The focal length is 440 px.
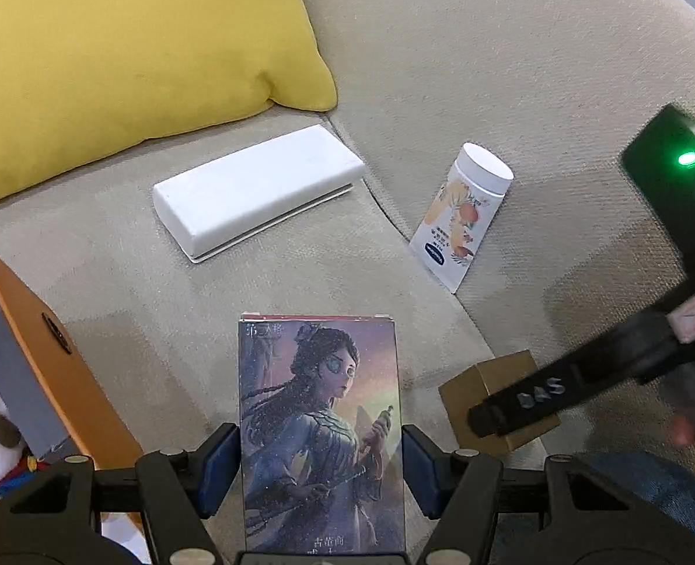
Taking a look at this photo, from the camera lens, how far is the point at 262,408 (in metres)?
0.123

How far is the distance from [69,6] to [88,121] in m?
0.107

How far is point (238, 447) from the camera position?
0.123 m

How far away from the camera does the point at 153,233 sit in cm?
28.8

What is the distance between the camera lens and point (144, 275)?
0.270 m

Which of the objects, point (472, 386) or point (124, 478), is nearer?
point (124, 478)

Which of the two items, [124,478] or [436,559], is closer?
[436,559]

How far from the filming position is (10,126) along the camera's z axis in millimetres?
233

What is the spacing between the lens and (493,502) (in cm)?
7.5

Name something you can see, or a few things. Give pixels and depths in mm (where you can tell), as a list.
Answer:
- open orange box [27, 343]: 123 mm
- white flat case [254, 191]: 290 mm
- illustrated card box [322, 435]: 123 mm
- yellow cushion [87, 67]: 256 mm
- beige sofa [553, 86]
- white tube [461, 214]

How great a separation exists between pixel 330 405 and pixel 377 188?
0.267 metres

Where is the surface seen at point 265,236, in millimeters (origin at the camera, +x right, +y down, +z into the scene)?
(-59, -34, 310)

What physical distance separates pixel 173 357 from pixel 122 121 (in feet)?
0.645

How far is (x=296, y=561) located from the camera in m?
0.057

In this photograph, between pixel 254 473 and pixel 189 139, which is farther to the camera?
pixel 189 139

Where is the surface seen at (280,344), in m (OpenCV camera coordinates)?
(-0.020, 0.019, 0.129)

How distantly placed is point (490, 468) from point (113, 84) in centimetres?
34.4

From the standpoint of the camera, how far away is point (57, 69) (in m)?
0.242
